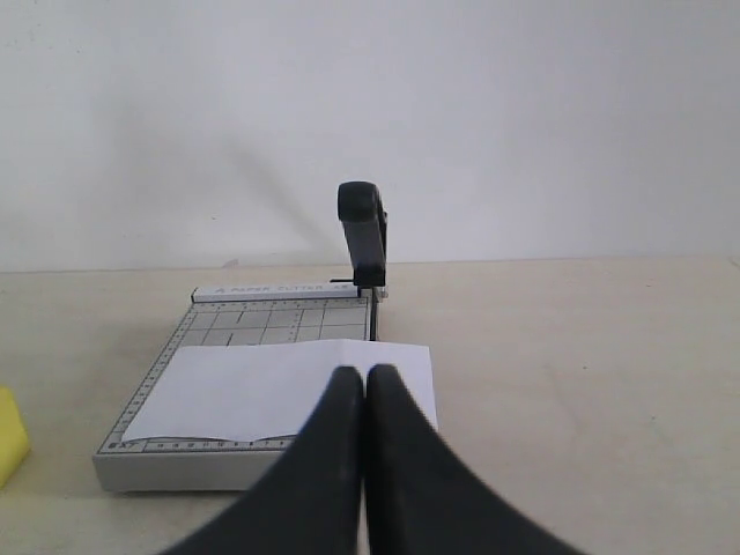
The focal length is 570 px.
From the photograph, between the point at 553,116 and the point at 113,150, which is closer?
the point at 553,116

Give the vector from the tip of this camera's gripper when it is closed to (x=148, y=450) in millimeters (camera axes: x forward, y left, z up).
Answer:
(258, 142, -100)

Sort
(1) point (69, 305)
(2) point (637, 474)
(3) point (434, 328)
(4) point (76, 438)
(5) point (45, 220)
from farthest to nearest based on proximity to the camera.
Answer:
(5) point (45, 220), (1) point (69, 305), (3) point (434, 328), (4) point (76, 438), (2) point (637, 474)

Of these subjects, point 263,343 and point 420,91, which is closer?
point 263,343

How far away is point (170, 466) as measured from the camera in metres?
0.38

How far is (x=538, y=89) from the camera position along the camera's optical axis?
60.1 centimetres

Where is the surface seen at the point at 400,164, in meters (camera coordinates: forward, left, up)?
(0.648, -0.041, 0.092)

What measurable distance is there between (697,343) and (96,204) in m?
0.66

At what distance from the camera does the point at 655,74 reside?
1.923ft

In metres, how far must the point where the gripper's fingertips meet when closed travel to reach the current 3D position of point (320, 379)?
0.32

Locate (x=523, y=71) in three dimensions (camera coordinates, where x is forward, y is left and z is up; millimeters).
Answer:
(594, -164, 180)

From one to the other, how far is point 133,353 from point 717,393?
509 mm

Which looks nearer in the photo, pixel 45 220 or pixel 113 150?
pixel 113 150

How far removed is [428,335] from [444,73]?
273mm

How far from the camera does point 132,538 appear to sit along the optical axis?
0.36 m

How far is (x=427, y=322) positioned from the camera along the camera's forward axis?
22.56 inches

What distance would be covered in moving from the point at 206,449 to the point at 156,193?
15.60 inches

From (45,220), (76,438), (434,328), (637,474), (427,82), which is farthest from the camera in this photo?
(45,220)

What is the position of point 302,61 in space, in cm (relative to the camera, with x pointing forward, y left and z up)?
(60.7, 6.6, 19.4)

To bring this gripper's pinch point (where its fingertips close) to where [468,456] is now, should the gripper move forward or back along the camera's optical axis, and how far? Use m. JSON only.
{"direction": "forward", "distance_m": 0.286}

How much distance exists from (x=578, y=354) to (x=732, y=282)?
9.11 inches

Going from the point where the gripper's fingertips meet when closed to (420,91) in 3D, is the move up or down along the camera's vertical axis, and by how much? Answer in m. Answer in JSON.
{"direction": "up", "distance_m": 0.198}

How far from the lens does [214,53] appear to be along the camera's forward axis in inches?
24.05

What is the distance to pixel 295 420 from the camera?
392 mm

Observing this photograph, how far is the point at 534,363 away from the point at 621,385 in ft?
0.23

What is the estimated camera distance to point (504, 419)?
0.44 meters

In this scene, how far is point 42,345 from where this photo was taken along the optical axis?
22.73 inches
